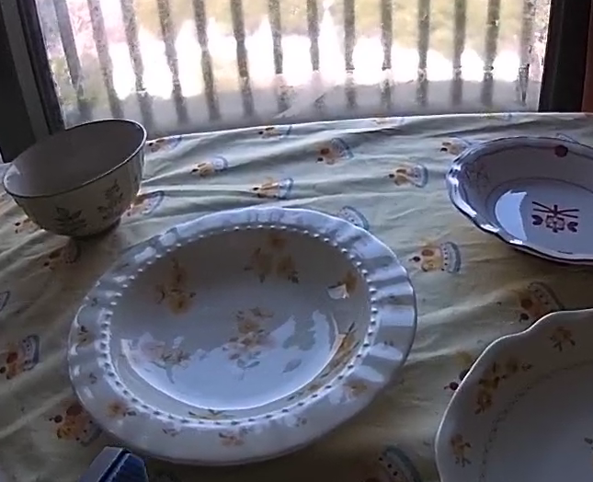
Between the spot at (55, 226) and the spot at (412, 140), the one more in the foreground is the spot at (55, 226).
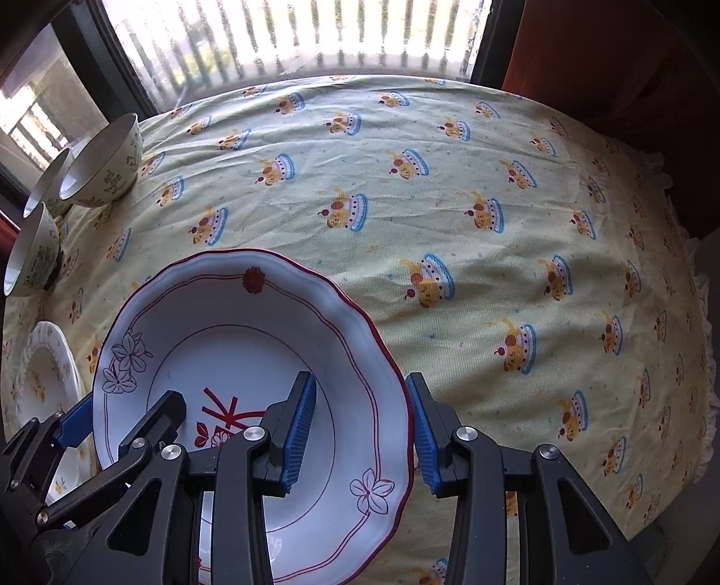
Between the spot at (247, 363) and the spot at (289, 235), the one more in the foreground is the spot at (247, 363).
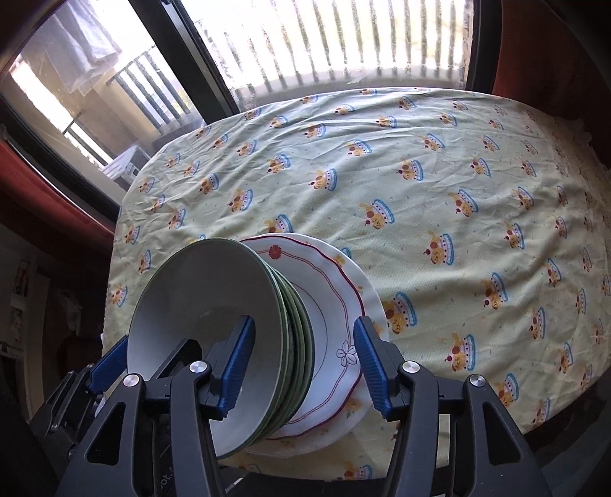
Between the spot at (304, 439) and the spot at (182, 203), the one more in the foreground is the spot at (304, 439).
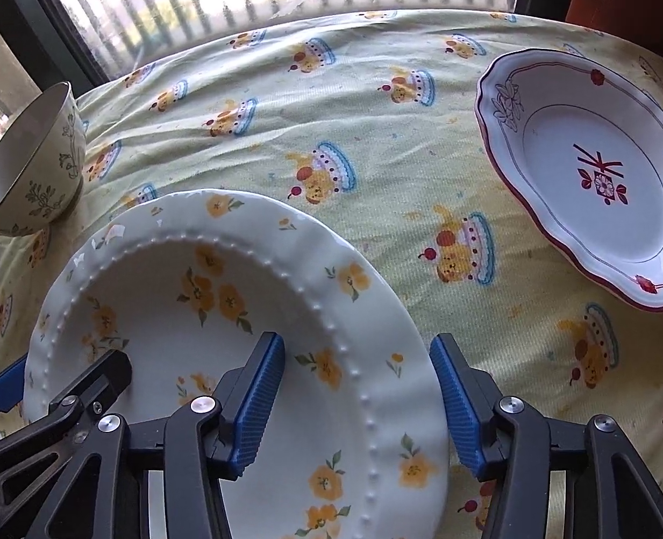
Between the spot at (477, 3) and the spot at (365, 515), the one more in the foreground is the spot at (365, 515).
